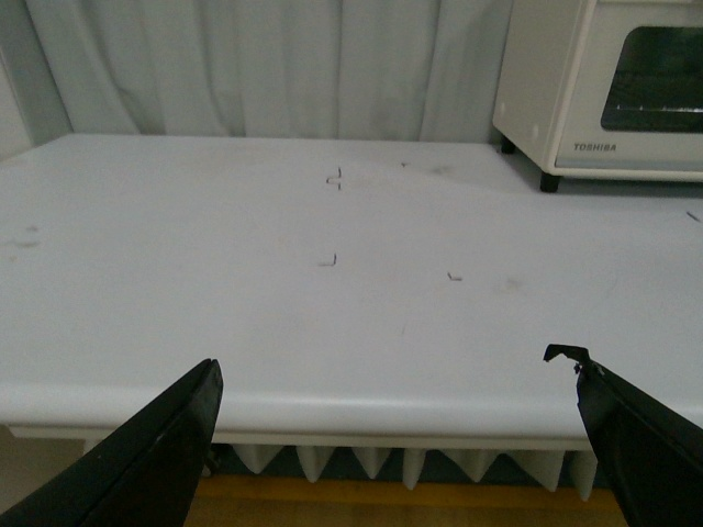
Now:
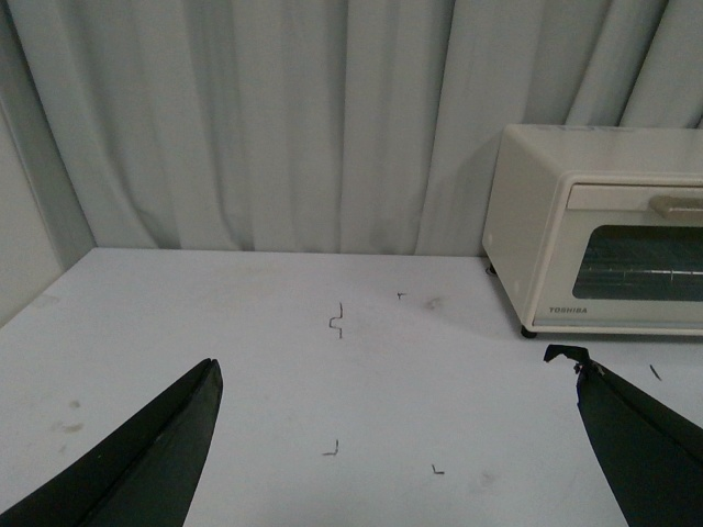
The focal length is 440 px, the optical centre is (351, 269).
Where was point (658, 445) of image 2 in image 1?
on the gripper
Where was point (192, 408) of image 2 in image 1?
on the gripper
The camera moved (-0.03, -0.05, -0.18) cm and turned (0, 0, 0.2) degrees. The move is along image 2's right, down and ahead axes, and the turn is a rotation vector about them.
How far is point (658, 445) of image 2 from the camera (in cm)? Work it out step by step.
Match in image 1: it moves with the camera, so can't triangulate
Depth by eye ≈ 7.6 cm
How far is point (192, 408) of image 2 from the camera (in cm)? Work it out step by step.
Match in image 1: it moves with the camera, so can't triangulate
Depth by eye ≈ 8.4 cm
